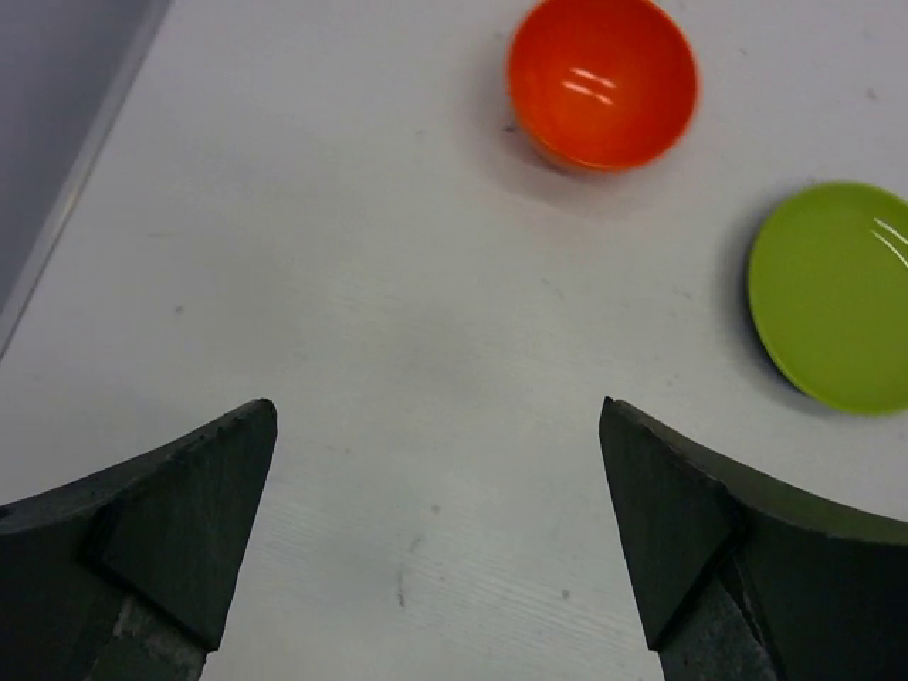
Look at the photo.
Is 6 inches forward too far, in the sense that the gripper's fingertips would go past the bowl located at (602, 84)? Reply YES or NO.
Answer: NO
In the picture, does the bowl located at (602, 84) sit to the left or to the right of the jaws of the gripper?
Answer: Right
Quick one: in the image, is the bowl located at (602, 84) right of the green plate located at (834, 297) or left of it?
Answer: Left
